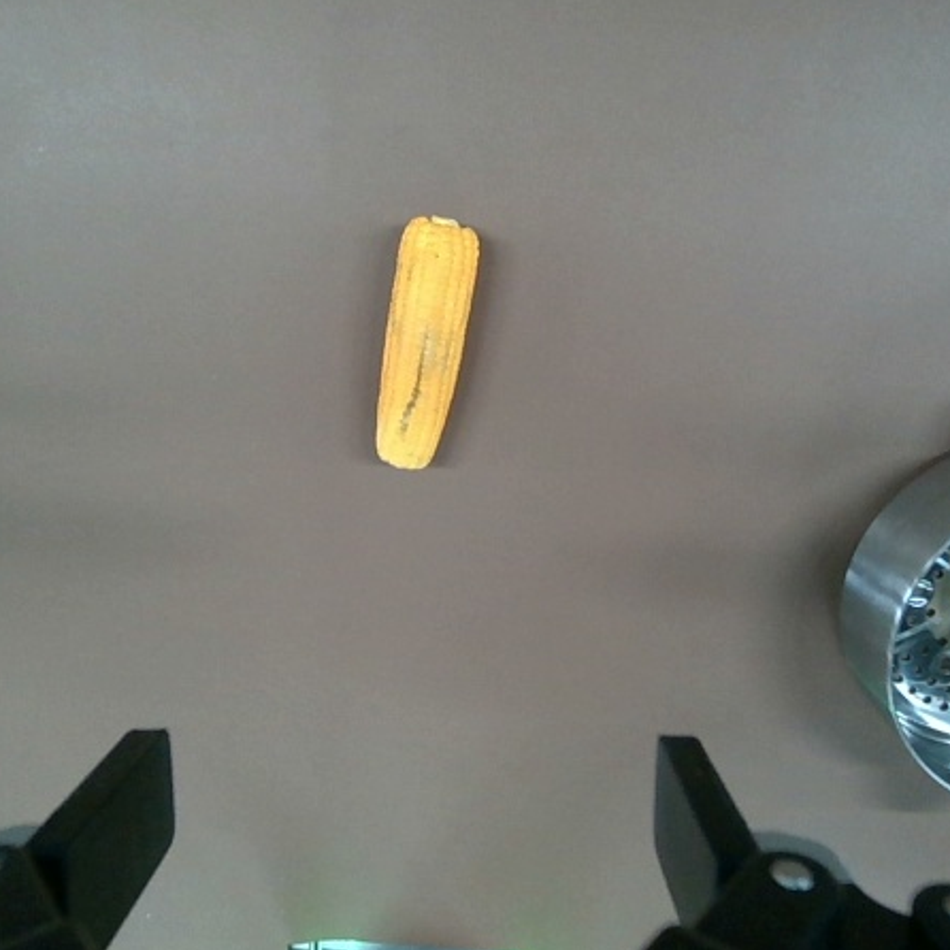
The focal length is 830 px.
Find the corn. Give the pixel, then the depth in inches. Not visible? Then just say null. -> (429, 339), 19 inches
